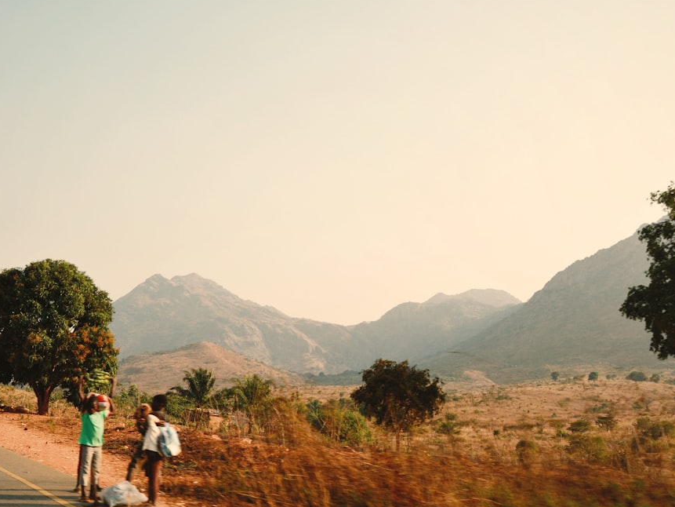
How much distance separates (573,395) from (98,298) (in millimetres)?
67613

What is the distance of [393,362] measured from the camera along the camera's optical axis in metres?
39.6

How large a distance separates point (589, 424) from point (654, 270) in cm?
1351

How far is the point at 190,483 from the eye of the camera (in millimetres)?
10973

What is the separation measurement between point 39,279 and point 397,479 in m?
26.1

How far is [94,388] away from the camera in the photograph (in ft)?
90.1

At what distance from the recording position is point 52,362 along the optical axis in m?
27.4

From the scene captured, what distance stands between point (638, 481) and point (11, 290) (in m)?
29.9

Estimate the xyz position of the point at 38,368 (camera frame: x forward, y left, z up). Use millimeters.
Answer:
(27053, 15418, -5917)

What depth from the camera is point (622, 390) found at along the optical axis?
8.55 meters

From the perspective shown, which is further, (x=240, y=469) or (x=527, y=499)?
(x=240, y=469)

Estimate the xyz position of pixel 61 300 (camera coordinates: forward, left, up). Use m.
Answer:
(28.29, 14.85, -2.56)

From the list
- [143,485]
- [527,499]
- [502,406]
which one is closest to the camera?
[527,499]

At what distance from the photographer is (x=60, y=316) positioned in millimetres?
27912

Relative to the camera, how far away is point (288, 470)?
10.3m

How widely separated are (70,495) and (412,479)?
19.4ft

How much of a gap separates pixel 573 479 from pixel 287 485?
16.3 feet

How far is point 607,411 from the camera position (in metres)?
8.03

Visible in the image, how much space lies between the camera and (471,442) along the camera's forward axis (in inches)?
456

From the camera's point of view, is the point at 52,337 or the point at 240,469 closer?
the point at 240,469

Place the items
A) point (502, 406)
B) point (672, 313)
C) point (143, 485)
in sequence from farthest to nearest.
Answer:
point (502, 406) → point (672, 313) → point (143, 485)

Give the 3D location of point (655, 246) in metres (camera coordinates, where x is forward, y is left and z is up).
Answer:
(20.09, -12.13, 0.25)

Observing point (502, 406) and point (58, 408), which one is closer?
point (58, 408)
